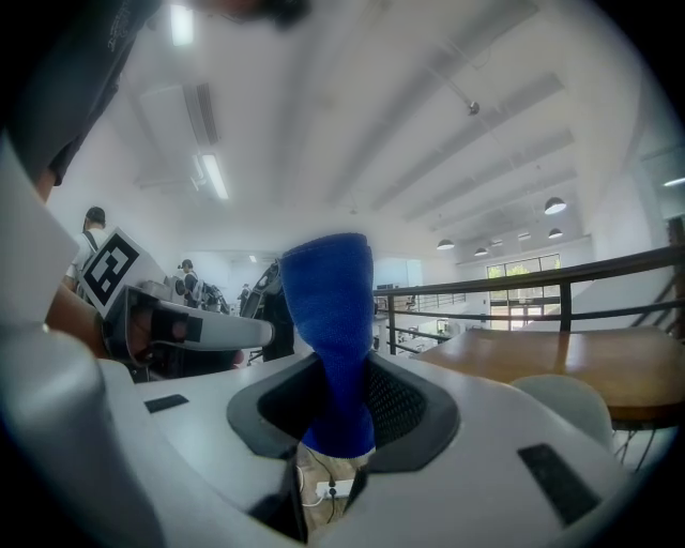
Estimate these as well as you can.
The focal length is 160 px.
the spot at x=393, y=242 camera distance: 5.5 meters
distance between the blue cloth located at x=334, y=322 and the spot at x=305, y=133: 3.0 meters
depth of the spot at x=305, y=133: 2.0 meters
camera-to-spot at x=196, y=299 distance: 2.5 meters
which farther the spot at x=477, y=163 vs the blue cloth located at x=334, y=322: the spot at x=477, y=163
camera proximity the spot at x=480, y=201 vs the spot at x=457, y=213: the spot at x=480, y=201
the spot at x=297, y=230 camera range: 4.3 meters
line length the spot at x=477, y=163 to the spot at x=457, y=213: 2.2 meters
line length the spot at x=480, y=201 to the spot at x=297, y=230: 5.7 meters
